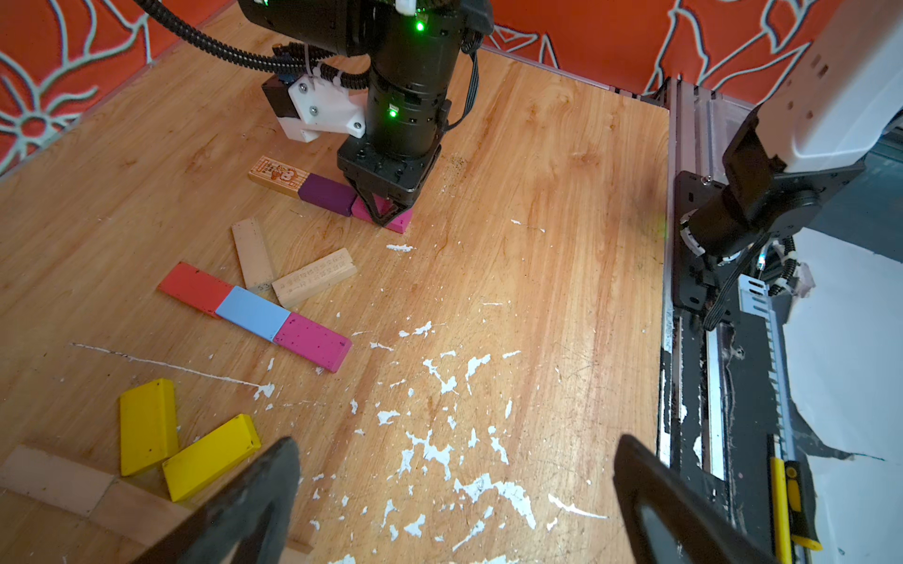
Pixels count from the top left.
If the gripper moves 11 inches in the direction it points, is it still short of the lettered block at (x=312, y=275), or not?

No.

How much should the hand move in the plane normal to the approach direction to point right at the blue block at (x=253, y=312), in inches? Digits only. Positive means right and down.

-7.3, 2.9

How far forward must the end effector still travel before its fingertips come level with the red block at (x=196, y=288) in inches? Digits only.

7.6

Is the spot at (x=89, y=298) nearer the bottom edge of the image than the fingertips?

No.

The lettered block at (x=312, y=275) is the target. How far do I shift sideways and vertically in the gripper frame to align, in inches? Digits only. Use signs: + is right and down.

-5.5, 2.1

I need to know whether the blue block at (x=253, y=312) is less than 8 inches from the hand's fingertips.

No.

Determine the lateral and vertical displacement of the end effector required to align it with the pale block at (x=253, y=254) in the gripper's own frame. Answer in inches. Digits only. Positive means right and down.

-7.9, 1.5

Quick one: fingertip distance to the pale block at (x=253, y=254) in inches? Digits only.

12.0

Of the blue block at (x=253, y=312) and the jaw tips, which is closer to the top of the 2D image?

The blue block at (x=253, y=312).

